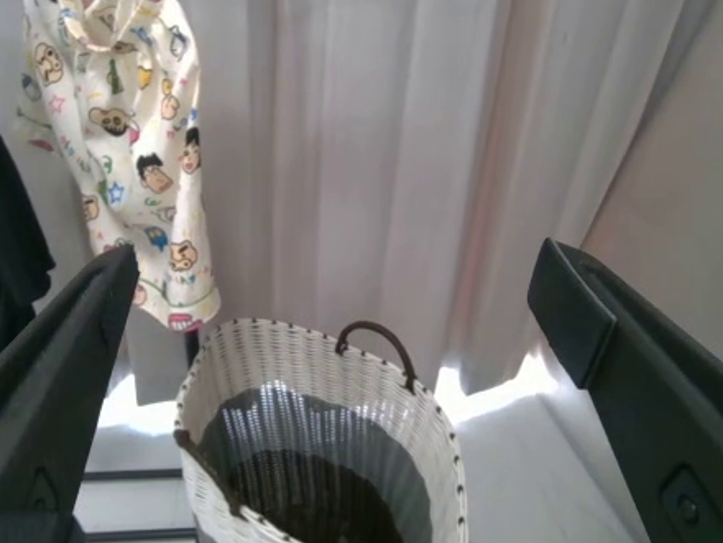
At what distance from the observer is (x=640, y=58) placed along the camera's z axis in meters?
1.131

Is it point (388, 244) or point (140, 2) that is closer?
point (140, 2)

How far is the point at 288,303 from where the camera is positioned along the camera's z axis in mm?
1171

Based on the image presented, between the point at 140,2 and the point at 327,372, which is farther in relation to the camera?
the point at 327,372

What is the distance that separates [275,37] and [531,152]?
578 mm

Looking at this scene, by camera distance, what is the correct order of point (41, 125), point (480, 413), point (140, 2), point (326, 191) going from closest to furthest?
point (140, 2), point (41, 125), point (326, 191), point (480, 413)

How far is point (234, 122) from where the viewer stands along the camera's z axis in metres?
0.962

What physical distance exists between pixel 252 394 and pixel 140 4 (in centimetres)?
68.8

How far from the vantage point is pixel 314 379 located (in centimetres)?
93.2

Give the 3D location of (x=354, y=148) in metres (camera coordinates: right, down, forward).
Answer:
(-0.016, -0.234, 1.021)

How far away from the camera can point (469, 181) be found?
1.105 m

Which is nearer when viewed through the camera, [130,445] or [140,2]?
[140,2]

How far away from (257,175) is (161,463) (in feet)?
2.175

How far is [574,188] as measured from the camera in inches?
49.67

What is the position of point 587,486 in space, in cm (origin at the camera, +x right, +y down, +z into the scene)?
(50.2, 48.2, 126.2)

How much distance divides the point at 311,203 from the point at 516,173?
1.441 ft

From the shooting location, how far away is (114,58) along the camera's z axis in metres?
0.534

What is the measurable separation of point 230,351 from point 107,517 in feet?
1.497

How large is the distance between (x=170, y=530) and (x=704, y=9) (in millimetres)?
1447

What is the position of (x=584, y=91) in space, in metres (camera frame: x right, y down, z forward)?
(0.447, -0.366, 1.135)

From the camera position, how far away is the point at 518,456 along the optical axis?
1303 mm

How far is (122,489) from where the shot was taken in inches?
41.81

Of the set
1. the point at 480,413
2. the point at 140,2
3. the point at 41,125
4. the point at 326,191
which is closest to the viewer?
the point at 140,2
